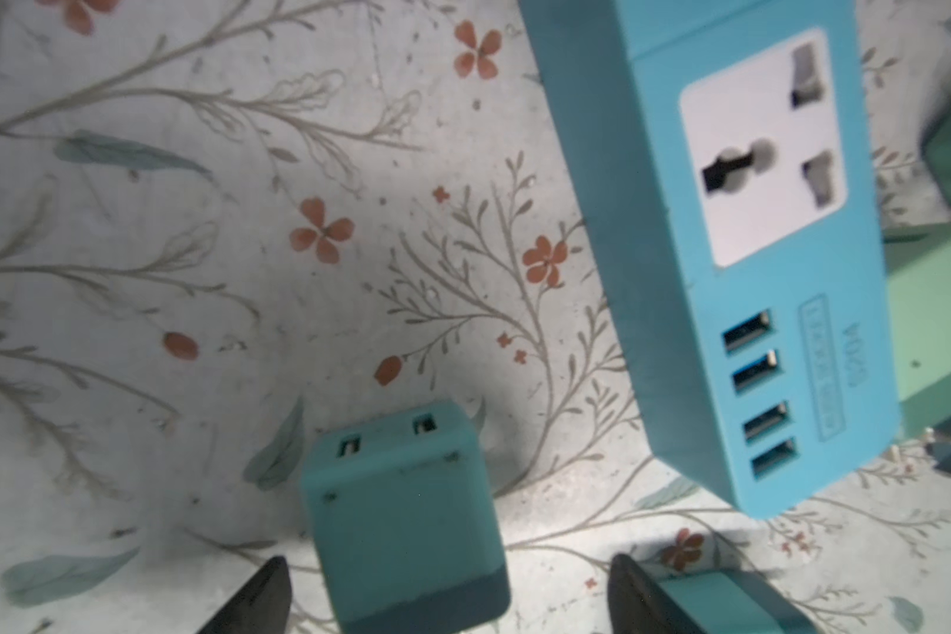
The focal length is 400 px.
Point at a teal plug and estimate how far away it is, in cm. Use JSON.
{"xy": [402, 536], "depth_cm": 8.7}
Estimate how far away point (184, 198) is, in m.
0.09
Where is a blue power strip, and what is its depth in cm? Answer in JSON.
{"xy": [739, 244], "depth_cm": 8.2}
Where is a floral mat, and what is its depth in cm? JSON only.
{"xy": [127, 306], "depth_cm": 9.2}
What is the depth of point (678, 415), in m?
0.10
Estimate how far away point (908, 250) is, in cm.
10.4
